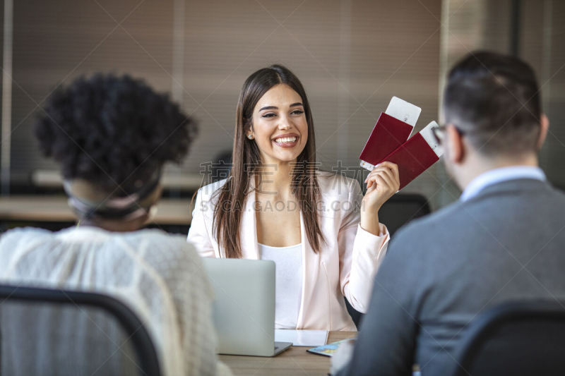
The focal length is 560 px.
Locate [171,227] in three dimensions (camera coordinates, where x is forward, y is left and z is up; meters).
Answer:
(3.48, 0.69, -0.25)

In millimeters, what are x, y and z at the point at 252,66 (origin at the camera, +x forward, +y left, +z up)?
(4828, 261, 1056)

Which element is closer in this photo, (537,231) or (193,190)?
(537,231)

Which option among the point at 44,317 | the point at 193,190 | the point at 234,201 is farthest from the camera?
the point at 193,190

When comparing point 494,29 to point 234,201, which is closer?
point 234,201

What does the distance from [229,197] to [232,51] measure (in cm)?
280

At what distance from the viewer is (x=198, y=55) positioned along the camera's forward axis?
189 inches

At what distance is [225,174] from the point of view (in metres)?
2.80

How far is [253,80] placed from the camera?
90.7 inches

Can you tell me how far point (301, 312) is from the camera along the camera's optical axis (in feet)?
6.66

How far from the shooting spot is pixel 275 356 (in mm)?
1414

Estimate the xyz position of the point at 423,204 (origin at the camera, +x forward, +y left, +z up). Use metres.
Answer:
(2.57, -0.65, -0.08)

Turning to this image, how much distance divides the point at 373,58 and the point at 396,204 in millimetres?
2597

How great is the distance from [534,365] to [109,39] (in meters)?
4.64

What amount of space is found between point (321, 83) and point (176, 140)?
3.88m

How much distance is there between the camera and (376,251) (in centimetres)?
192

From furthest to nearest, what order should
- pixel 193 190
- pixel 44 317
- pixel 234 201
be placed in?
1. pixel 193 190
2. pixel 234 201
3. pixel 44 317

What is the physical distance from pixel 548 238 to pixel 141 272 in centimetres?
67

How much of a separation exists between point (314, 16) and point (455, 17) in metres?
1.21

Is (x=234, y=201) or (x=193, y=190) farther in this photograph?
(x=193, y=190)

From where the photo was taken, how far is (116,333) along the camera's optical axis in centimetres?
82

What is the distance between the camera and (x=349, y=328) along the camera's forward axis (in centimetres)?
209

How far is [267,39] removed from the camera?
4812 millimetres
